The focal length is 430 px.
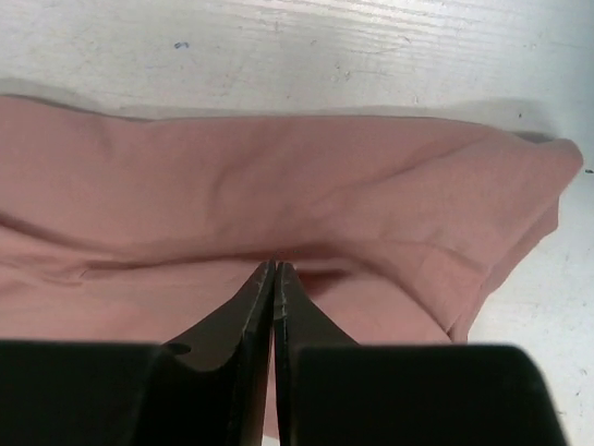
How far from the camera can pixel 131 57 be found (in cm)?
21.4

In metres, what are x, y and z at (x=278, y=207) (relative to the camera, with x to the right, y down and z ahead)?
(-0.010, -0.008, 0.222)

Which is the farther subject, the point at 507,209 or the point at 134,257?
the point at 134,257

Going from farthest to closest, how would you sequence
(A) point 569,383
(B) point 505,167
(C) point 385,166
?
(A) point 569,383 > (C) point 385,166 > (B) point 505,167

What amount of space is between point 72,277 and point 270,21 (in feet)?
0.589

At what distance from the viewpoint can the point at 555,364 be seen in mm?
279

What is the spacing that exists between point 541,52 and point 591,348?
0.623 ft

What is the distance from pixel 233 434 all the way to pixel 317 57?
0.189 m

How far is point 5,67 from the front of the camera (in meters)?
0.217

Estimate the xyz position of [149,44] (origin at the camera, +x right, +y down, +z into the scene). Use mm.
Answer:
(-73, -89, 211)

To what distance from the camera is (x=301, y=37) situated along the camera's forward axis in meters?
0.208

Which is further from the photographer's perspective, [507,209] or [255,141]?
[255,141]

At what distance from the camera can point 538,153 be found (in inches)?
7.19

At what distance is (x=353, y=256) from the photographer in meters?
0.229

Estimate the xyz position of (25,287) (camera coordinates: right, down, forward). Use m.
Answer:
(-0.162, 0.038, 0.251)

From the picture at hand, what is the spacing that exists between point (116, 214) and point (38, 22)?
101 millimetres

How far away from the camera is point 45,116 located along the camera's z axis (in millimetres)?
213

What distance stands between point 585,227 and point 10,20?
12.77 inches

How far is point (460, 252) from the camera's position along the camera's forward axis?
8.57 inches

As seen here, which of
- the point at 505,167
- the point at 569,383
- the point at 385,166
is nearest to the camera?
the point at 505,167

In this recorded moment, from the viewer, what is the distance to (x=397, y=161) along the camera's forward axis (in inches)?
8.09

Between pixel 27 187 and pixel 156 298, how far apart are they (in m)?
0.092

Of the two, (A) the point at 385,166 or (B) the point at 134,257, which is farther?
(B) the point at 134,257
